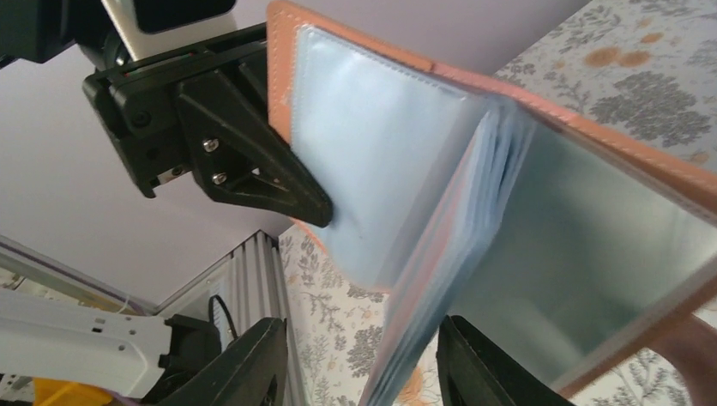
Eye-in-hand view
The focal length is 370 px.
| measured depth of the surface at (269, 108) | 14.5 cm. |
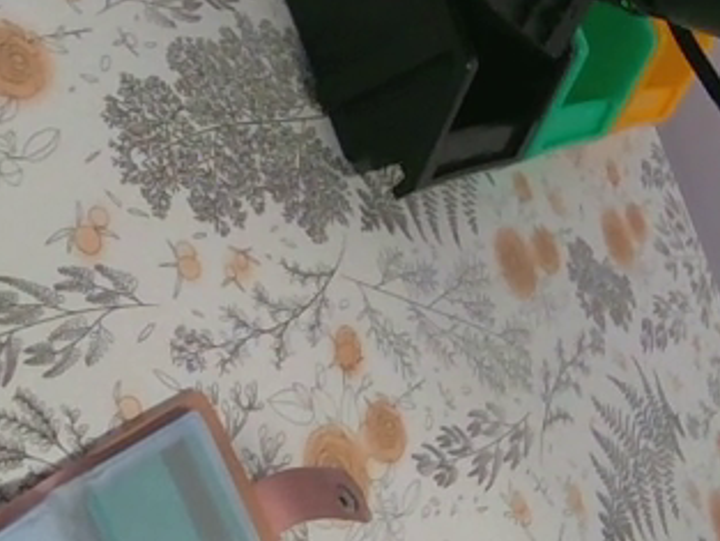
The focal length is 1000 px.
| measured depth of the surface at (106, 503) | 30.0 cm. |
